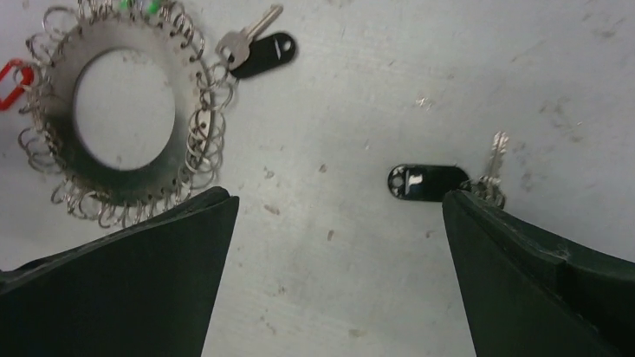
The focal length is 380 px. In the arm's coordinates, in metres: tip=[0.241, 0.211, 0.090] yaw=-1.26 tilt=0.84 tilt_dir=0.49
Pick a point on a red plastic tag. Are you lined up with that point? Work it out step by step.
Red plastic tag: at (0, 101)
Spot straight below the gripper: (368, 170)
Gap right in the picture ≈ -0.287 m
Gap up in the picture ≈ 0.048 m
Picture right, in the arm's axes = (cos(yaw), sin(yaw)) = (cos(-1.26), sin(-1.26)) = (0.306, -0.952)
Picture up, in the arm's axes = (-sin(yaw), cos(yaw)) = (0.952, 0.306)
Move = gap right * picture right + gap up * picture up = -0.287 * (0.306, -0.952) + 0.048 * (0.952, 0.306) = (-0.042, 0.288) m
Target = tip + move = (0.241, 0.211) + (-0.042, 0.288) = (0.199, 0.499) m
Distance to move = sqrt((-0.042)^2 + 0.288^2) = 0.291 m
Lined up (within 0.02 m)? 0.291 >= 0.02, so no
